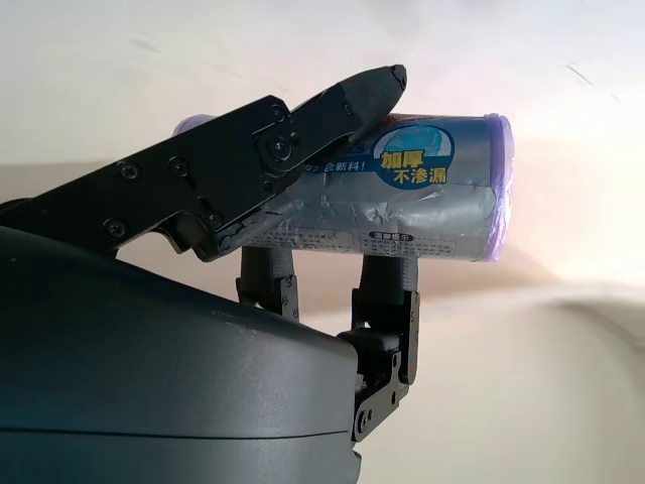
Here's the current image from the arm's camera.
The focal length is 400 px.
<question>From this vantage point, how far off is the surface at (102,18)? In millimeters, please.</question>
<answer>It's about 295 millimeters away.</answer>
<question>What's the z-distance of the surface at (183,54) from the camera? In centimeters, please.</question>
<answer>The surface at (183,54) sits about 31.1 centimeters away.</answer>
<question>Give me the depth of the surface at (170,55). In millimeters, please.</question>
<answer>I'd say 309 millimeters.</answer>
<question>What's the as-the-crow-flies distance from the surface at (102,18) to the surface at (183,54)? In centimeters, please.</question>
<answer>approx 6.1 centimeters</answer>
